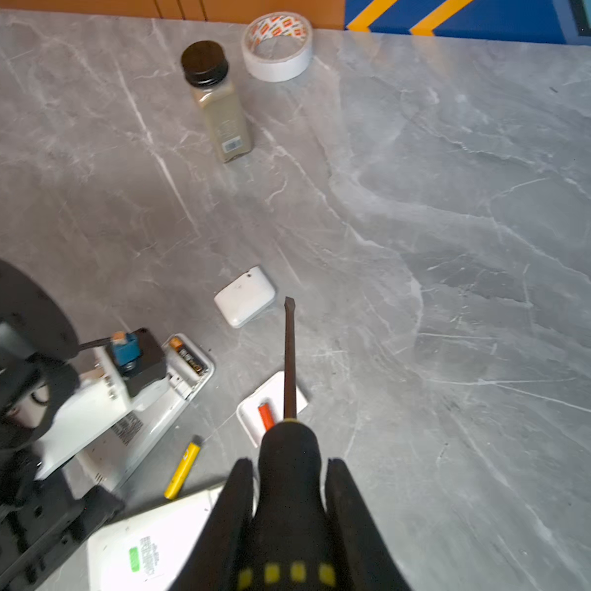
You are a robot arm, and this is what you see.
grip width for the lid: 3.9 cm
